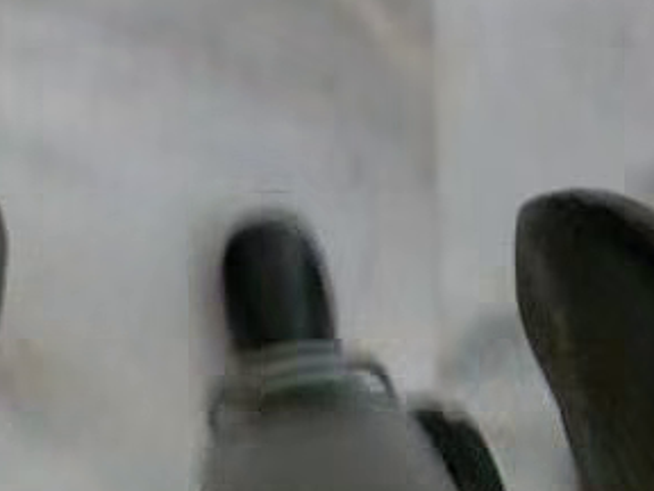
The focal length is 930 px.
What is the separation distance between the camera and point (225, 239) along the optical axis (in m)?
0.65

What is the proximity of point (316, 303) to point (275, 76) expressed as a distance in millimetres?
165

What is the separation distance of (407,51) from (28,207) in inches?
11.58

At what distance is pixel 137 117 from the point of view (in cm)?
64.4

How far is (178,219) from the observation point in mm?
644

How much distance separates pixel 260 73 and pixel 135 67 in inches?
3.56

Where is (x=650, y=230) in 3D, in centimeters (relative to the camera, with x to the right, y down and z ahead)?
(2.9, -0.2, 8.8)

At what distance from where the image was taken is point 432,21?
0.67 metres

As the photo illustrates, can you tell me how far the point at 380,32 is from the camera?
2.175 feet

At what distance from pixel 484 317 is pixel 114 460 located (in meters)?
0.27

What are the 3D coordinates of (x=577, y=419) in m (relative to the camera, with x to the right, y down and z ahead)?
(0.024, 0.017, 0.098)

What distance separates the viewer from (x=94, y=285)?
0.64m

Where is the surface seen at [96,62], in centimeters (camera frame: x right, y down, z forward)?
(-16.7, -13.2, 64.2)

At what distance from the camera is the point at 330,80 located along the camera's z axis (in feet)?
2.16

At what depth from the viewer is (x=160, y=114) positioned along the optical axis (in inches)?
25.40

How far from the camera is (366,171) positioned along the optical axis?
65.7cm

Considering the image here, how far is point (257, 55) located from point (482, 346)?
25.6 cm

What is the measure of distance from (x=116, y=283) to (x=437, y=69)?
27.4 cm
